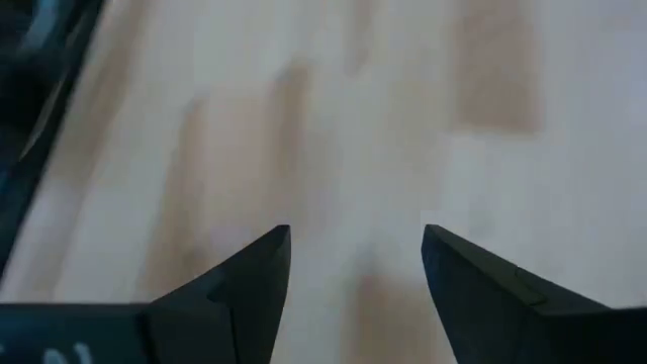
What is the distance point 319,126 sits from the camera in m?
0.158

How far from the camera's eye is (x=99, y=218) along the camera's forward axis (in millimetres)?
142

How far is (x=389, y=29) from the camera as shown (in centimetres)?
17.6

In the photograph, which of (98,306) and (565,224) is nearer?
(98,306)

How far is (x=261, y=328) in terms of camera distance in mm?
76

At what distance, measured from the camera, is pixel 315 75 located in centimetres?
16.6

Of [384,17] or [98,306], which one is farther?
[384,17]

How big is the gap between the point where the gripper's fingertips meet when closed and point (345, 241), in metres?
0.034

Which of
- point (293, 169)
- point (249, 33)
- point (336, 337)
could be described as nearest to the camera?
point (336, 337)

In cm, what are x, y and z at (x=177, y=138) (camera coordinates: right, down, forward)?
(-7.1, -2.3, 15.4)

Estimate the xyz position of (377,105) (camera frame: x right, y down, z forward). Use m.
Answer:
(0.024, -0.040, 0.162)

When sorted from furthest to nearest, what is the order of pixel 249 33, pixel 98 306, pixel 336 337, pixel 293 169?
1. pixel 249 33
2. pixel 293 169
3. pixel 336 337
4. pixel 98 306

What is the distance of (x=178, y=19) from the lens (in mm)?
174

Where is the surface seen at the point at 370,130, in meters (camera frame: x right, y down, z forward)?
(0.020, -0.026, 0.158)

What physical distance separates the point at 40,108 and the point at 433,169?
178 millimetres

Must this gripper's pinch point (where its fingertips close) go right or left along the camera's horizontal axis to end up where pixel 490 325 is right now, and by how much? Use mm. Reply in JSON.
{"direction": "right", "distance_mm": 24}

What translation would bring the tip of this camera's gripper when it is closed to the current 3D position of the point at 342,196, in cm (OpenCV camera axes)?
(-0.4, -1.4, 3.9)

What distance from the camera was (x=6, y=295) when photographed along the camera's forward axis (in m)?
0.132

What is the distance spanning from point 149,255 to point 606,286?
0.196m

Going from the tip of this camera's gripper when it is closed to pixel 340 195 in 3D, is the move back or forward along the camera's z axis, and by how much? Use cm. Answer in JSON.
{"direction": "forward", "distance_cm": 3.9}

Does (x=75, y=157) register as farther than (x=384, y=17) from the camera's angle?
No

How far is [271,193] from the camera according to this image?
0.148 m

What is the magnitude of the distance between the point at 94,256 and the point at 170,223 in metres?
0.033

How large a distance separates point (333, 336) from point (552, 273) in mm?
98

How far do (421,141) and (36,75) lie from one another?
0.566 feet

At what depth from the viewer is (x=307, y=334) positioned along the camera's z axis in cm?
13.1

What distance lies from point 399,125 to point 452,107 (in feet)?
0.096
